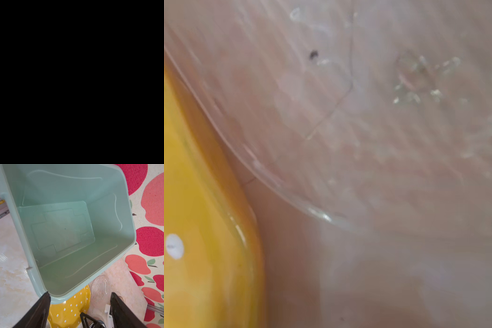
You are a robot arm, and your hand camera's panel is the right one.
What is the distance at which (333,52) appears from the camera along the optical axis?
86 mm

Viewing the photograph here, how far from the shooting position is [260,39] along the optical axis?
90 mm

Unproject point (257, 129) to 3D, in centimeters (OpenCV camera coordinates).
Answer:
(-2.2, -0.9, 9.3)

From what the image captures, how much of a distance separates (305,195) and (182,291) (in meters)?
0.052

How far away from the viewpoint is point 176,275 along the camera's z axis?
0.096 metres

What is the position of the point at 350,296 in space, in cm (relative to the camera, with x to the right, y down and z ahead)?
(0.6, 3.6, 9.1)

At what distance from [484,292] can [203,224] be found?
76 mm

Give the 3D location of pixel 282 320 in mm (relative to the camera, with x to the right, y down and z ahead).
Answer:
(-15, 48, 98)

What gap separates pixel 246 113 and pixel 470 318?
7.8 centimetres

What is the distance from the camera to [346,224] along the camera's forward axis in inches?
3.51

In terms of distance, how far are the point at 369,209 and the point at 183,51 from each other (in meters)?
0.073

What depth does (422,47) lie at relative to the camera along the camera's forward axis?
81 mm

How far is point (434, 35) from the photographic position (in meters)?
0.080

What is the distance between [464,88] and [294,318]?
0.075 m

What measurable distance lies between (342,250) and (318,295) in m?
0.016

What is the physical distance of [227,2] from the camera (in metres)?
0.092

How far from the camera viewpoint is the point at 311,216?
0.092 metres

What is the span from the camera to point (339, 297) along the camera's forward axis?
0.301 feet
